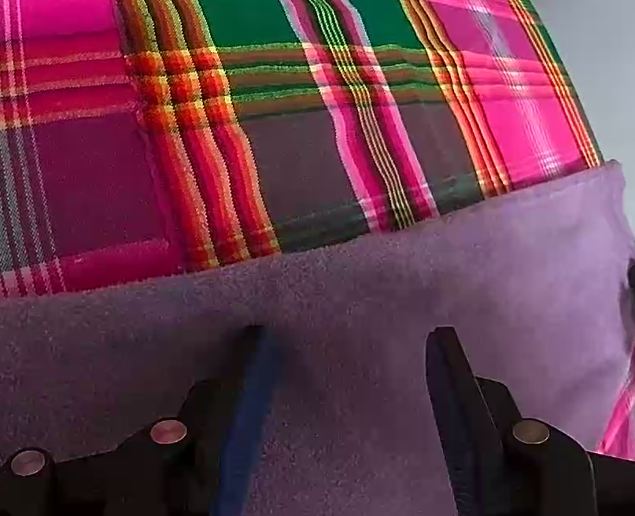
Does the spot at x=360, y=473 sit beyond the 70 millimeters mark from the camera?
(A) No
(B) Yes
(B) Yes
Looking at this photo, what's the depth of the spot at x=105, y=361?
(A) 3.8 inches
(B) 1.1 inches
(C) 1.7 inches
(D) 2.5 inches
(A) 3.8 inches
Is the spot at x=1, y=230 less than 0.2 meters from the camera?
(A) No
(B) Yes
(B) Yes
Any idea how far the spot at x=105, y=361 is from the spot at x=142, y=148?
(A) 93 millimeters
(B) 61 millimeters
(B) 61 millimeters
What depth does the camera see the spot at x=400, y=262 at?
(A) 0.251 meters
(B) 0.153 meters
(B) 0.153 meters
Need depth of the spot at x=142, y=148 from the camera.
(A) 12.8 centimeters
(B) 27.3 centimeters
(A) 12.8 centimeters
